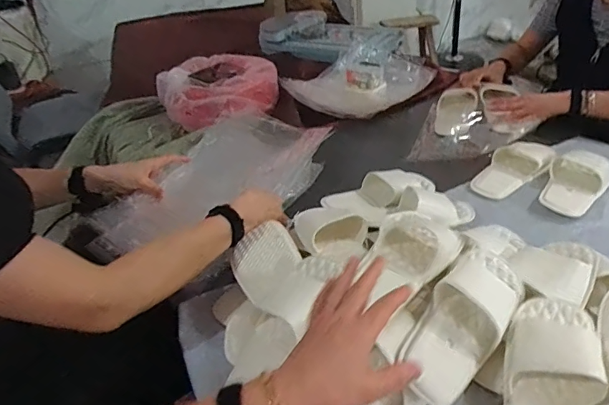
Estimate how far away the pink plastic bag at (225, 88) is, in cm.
124.3
